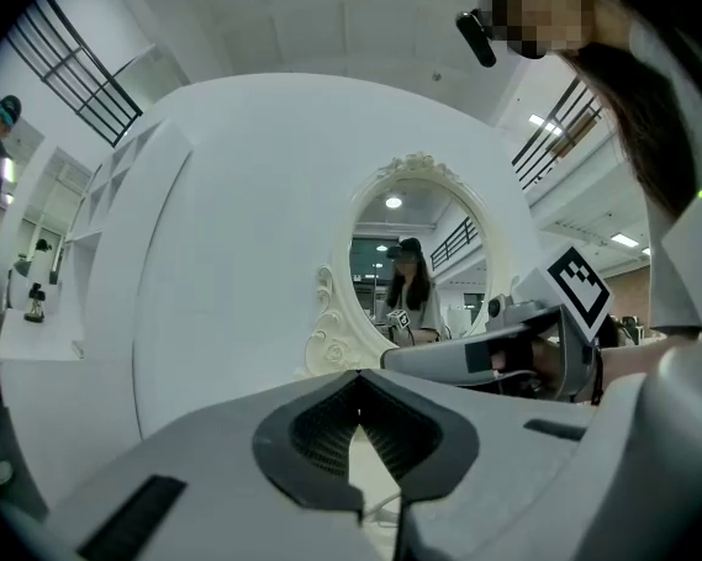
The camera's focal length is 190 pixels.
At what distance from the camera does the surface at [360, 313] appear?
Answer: Approximately 47.4 cm
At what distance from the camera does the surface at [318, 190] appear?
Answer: Approximately 60.4 cm
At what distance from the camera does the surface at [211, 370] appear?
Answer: Approximately 49.2 cm
